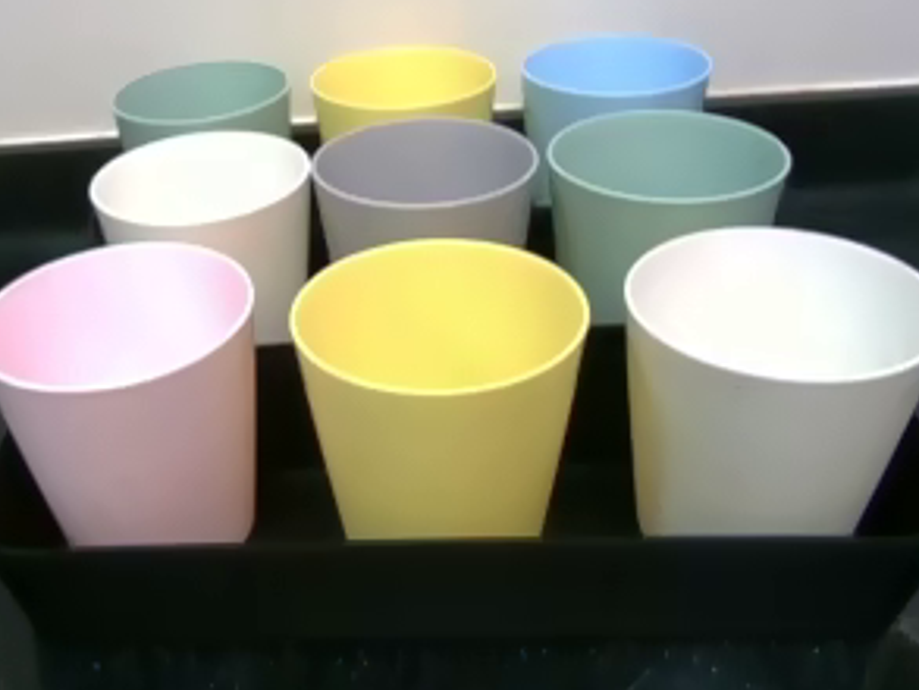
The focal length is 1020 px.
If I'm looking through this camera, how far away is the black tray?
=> 27.2 centimeters
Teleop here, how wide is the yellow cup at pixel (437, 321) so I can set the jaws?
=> 6.9 centimeters
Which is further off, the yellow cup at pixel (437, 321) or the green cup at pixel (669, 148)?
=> the green cup
